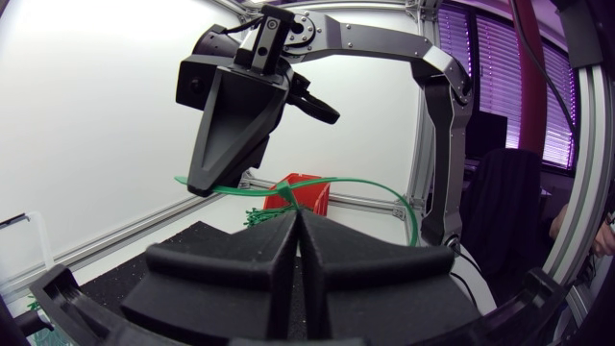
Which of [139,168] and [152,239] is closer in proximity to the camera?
[152,239]

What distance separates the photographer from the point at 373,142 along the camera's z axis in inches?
29.57

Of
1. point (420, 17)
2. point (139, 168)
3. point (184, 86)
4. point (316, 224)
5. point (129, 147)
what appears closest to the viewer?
point (316, 224)

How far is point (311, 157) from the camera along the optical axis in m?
0.844

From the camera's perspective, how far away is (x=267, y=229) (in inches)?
2.77

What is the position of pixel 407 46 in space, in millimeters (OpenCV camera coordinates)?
(146, -147, 237)

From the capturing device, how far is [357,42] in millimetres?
217

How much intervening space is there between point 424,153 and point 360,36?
58.0cm

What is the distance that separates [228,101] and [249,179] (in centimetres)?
82.6

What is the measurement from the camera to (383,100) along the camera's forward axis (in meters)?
0.711

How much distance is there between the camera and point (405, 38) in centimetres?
23.5

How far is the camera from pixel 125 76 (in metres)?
0.409

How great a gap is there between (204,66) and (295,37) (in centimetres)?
10.0

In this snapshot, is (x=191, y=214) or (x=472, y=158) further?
(x=472, y=158)

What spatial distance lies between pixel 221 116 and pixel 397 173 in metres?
0.741

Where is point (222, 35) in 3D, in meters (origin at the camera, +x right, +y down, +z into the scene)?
(-0.087, -0.139, 0.211)

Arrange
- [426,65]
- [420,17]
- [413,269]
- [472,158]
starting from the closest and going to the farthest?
[413,269] → [426,65] → [420,17] → [472,158]

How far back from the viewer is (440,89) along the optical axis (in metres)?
0.263

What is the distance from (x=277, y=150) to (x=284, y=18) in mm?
781

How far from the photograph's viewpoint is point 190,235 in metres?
0.504

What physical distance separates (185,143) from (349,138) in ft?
1.895

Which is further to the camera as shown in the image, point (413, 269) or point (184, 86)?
point (184, 86)

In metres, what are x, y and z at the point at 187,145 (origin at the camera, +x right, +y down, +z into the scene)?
(-0.376, -0.038, 0.673)
